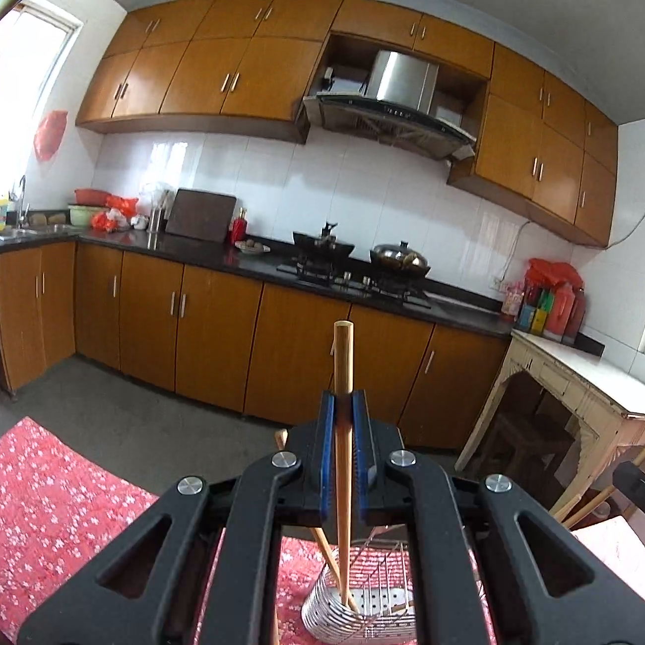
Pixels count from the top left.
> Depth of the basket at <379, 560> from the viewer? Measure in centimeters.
29.7 cm
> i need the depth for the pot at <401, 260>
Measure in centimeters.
140.7 cm
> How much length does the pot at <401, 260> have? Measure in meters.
0.288 m
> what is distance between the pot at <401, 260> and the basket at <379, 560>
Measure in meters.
1.276 m
